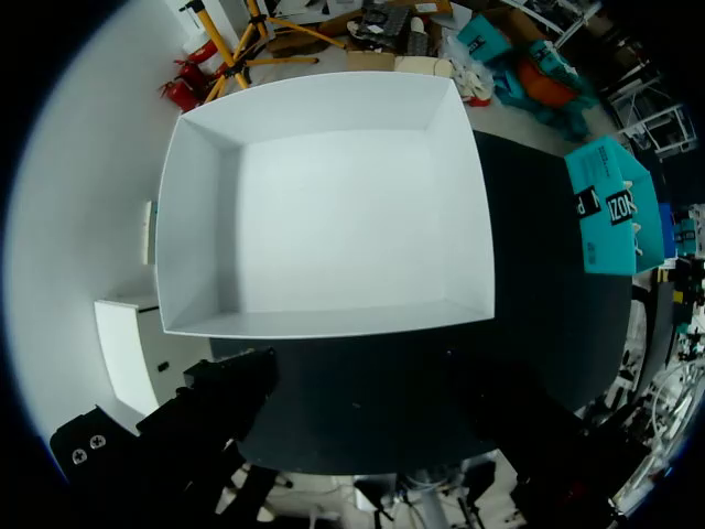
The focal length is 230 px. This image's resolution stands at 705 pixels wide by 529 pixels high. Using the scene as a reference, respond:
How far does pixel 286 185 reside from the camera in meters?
0.337

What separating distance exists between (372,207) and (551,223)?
37.1cm

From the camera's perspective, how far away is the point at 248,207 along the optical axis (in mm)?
337

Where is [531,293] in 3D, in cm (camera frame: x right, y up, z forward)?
(32.2, -4.3, 34.9)

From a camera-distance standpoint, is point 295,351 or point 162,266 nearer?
point 162,266

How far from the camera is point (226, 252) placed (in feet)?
1.111

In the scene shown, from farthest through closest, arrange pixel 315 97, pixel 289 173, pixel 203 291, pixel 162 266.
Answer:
pixel 289 173, pixel 203 291, pixel 315 97, pixel 162 266

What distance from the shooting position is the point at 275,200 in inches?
13.29

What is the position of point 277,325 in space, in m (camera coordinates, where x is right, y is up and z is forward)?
(-0.096, -0.064, 0.255)

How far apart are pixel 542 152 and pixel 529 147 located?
0.043 meters

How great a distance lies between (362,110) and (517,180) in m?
0.309

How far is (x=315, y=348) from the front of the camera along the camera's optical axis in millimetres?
344

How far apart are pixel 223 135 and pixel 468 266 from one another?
0.412 metres

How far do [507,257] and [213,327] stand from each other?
1.509ft

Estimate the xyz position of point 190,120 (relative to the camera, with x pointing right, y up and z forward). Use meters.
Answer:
(-0.245, 0.217, 0.215)

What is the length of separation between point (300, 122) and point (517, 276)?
0.445 metres

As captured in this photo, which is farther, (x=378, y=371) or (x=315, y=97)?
(x=378, y=371)

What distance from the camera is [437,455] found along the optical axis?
1.148ft

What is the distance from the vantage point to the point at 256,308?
0.340 m

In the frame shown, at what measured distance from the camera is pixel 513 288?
348 millimetres

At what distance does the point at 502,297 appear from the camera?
348mm

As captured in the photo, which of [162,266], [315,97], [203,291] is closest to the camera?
[162,266]

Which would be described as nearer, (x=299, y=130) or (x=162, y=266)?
(x=162, y=266)
